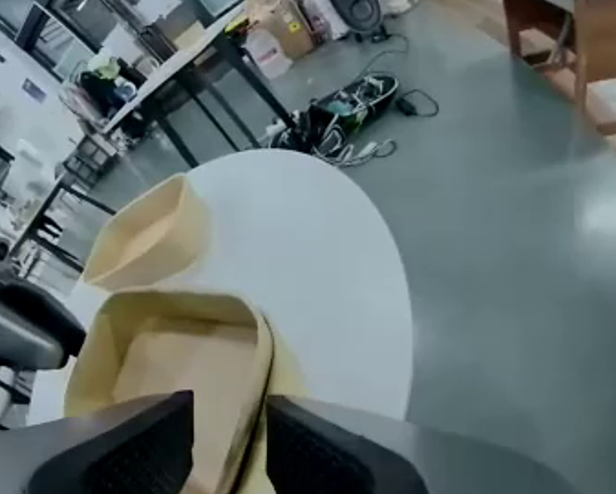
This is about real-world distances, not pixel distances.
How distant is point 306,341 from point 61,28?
504.6cm

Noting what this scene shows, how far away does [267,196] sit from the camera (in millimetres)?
267

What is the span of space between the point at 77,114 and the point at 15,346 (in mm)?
4999

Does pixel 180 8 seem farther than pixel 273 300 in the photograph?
Yes

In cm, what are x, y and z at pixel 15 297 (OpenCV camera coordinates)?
(-26.2, 4.5, 15.9)

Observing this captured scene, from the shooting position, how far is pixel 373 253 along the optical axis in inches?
7.28

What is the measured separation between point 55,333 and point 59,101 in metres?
5.075

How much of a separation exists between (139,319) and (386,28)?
266.1cm

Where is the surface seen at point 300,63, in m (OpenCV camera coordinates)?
(0.013, -1.655, 2.314)

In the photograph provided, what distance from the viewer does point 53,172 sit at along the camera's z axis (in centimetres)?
371.5

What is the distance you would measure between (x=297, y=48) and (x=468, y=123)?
76.15 inches

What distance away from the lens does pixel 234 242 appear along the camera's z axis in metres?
0.247

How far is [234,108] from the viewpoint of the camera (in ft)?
7.906

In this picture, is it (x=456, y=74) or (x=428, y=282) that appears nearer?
(x=428, y=282)

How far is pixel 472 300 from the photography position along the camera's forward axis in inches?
29.71

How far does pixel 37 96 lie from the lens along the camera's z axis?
2723mm

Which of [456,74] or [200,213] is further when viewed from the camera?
[456,74]

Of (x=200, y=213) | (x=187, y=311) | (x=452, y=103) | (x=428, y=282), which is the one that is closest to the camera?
(x=187, y=311)

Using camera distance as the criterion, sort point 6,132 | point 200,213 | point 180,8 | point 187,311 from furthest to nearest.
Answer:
point 6,132 > point 180,8 > point 200,213 > point 187,311

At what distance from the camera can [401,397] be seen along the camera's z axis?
130 mm

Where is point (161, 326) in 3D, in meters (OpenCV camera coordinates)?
(-0.095, 0.053, 0.161)

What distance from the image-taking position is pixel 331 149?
4.224 feet

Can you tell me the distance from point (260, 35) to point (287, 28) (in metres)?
0.260
